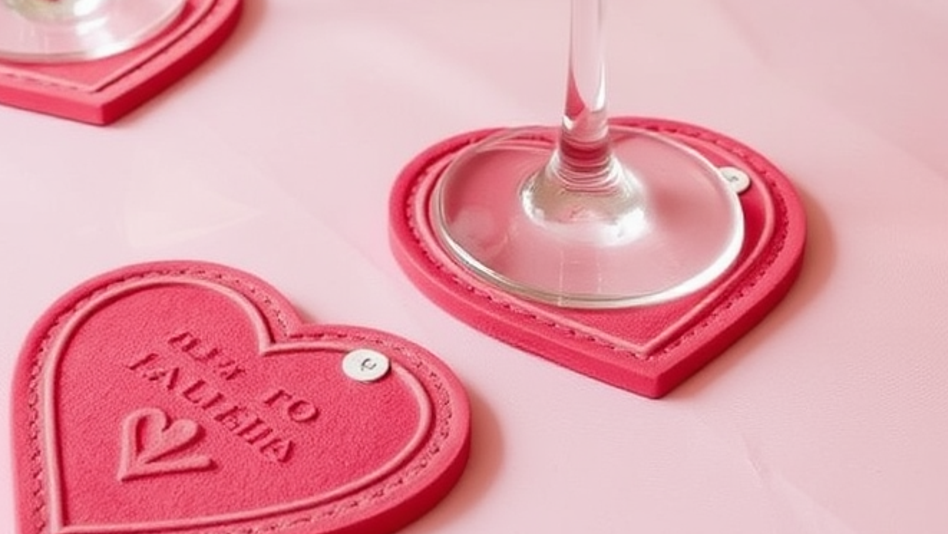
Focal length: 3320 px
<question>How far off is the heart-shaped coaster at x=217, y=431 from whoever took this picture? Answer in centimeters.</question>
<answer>72.2</answer>
